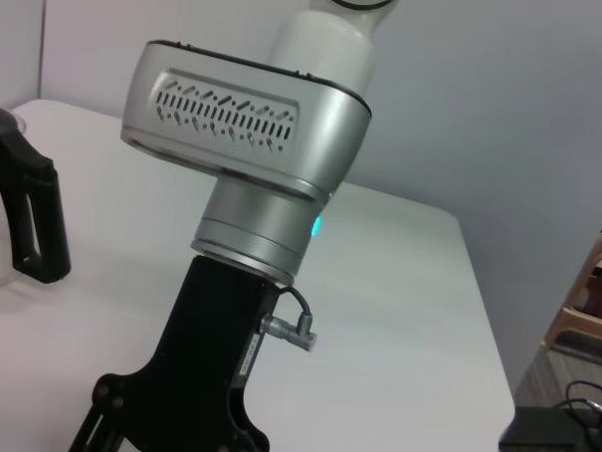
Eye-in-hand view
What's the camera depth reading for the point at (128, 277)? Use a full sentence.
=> The range from the camera to the point at (128, 277) is 0.511 meters.
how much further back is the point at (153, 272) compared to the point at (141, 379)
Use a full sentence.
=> The front-to-back separation from the point at (141, 379) back to the point at (153, 272) is 0.244 meters.
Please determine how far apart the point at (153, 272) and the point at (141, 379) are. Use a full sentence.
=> From the point at (153, 272) to the point at (141, 379) it is 0.252 meters.
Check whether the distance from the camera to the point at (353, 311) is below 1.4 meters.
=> yes
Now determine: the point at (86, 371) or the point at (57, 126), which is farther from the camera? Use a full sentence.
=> Of the point at (86, 371) and the point at (57, 126), the camera is farther from the point at (57, 126).
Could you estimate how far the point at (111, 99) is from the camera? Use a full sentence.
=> The depth of the point at (111, 99) is 0.823 meters.
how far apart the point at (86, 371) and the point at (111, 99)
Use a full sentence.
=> distance from the point at (86, 371) to the point at (111, 99) is roughly 0.512 meters
